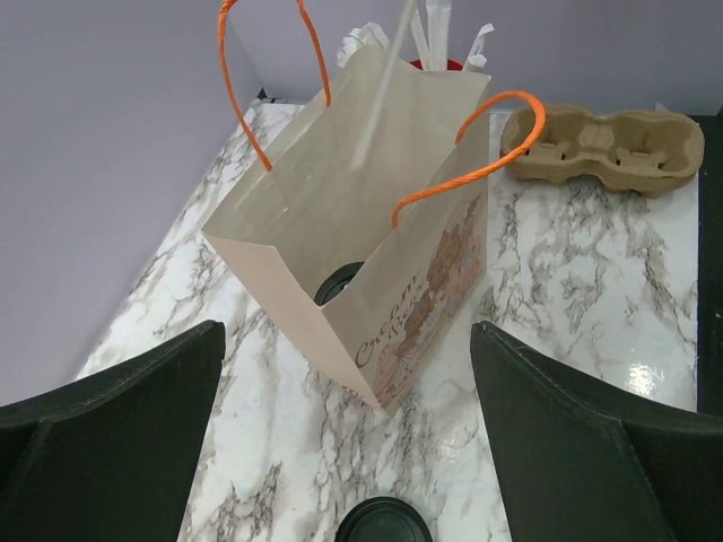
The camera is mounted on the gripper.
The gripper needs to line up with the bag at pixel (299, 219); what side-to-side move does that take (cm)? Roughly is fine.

5 cm left or so.

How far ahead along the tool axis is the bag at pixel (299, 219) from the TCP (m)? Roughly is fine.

About 0.19 m along the axis.

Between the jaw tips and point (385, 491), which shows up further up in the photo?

The jaw tips are further up in the photo.

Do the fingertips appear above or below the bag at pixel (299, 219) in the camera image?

In the camera image, the fingertips are below the bag at pixel (299, 219).

